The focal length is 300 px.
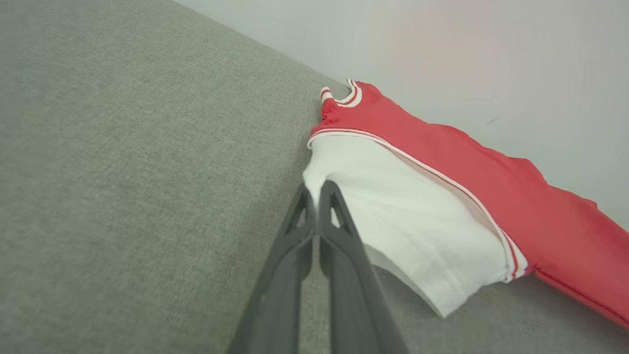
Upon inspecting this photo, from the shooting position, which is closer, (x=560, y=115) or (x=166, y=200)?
(x=166, y=200)

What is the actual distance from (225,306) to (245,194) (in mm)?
58

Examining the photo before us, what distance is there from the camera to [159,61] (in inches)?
8.20

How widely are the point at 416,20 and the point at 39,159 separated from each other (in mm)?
459

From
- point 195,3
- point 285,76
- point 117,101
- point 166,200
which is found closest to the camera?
point 166,200

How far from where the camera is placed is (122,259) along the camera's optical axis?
12.0cm

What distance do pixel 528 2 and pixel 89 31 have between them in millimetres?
515

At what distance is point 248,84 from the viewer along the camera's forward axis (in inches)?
9.19

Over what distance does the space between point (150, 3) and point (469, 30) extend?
1.375ft

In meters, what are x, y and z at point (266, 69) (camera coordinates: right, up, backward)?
(-0.044, 0.099, -0.267)

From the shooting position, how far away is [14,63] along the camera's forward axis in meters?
0.16

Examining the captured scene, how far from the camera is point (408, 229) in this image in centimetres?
14.3

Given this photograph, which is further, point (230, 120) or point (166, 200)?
point (230, 120)

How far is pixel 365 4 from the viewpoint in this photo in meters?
0.42

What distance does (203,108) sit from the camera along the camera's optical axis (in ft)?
0.63

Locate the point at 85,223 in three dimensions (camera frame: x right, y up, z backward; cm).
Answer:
(-9.6, -1.9, -12.2)

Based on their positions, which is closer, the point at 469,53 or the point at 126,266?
the point at 126,266

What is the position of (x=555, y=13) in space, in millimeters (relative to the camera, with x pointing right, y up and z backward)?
(338, 230, -393)

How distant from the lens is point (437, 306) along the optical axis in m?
0.14

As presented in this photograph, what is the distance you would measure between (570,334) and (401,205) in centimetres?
17.0

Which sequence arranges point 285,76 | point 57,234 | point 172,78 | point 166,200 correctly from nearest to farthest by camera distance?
point 57,234 → point 166,200 → point 172,78 → point 285,76

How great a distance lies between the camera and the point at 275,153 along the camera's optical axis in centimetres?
19.2

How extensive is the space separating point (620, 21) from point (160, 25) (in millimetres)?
591
